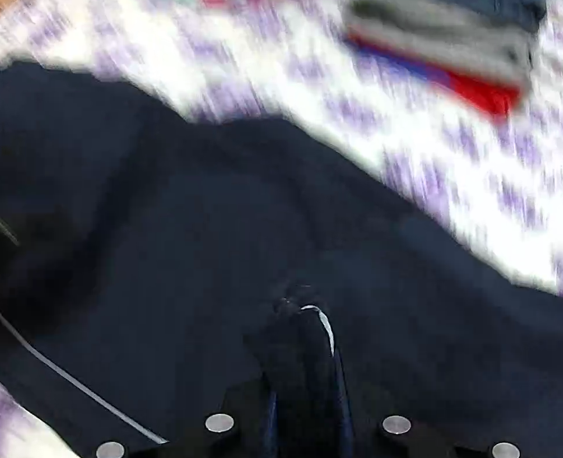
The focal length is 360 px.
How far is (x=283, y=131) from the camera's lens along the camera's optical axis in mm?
244

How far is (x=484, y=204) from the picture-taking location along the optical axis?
253mm

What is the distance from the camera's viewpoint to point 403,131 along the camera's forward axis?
29.2 cm

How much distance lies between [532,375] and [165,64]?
38.3cm

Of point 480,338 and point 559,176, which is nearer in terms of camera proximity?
point 480,338

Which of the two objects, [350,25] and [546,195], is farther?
[350,25]

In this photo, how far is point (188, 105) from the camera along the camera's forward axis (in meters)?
0.276

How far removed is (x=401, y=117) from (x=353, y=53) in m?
0.115

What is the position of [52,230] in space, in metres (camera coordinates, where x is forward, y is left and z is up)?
(0.173, 0.130, 0.002)

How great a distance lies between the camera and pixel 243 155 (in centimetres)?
24.0

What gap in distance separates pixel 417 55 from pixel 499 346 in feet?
0.981

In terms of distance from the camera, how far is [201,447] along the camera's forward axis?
0.067 meters

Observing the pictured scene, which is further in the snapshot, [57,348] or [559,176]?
[559,176]

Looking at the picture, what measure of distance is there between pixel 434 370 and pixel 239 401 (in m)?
0.126

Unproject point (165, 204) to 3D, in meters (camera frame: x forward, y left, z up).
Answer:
(0.214, 0.072, 0.016)

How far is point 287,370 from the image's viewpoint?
0.341 ft

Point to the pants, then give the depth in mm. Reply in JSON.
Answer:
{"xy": [201, 241], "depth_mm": 204}

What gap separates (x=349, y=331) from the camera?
7.11 inches
